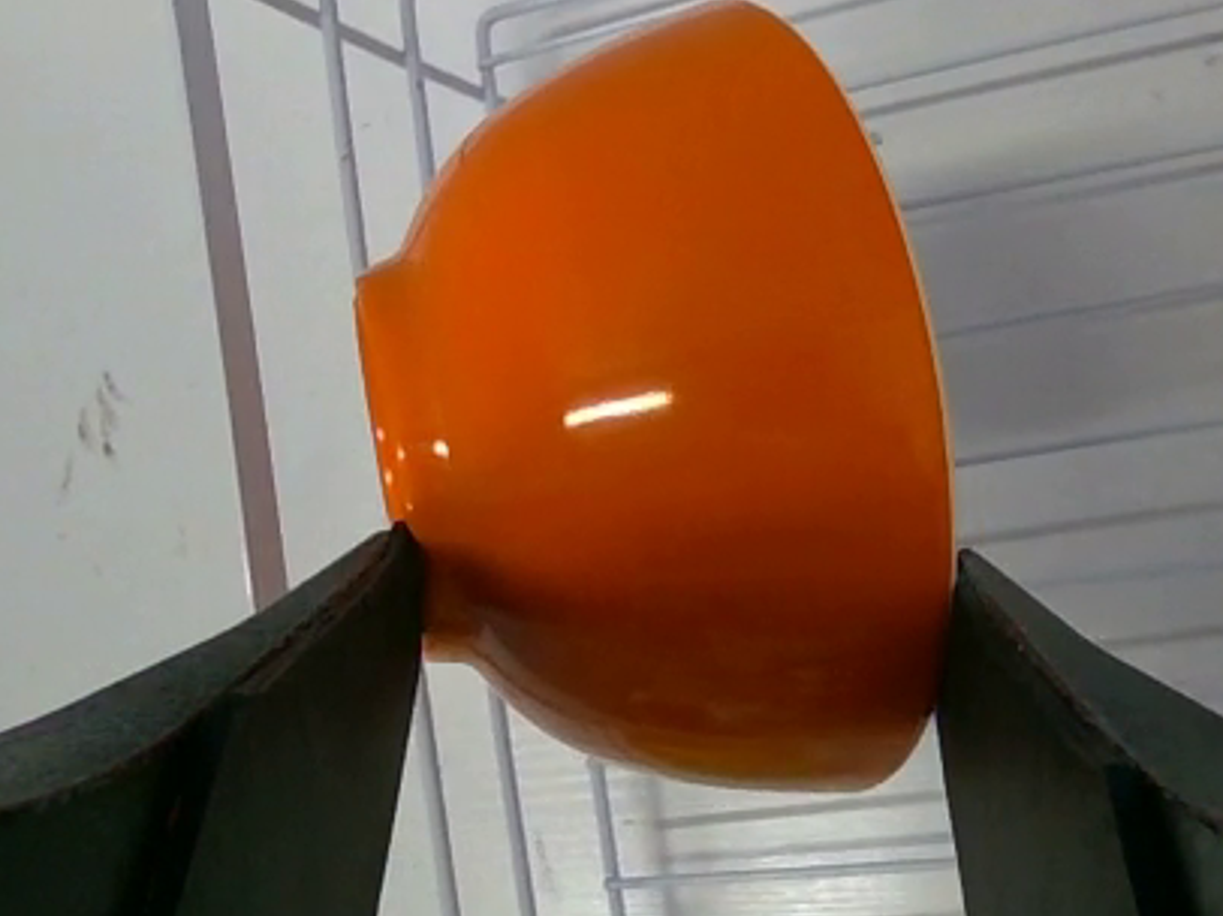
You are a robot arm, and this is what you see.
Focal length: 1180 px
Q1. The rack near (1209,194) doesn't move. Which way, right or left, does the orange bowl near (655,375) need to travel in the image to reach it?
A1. right

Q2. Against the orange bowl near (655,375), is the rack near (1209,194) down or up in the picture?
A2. up

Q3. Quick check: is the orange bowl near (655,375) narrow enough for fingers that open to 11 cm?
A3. yes

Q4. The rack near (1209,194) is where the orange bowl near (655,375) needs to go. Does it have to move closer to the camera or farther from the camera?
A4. farther

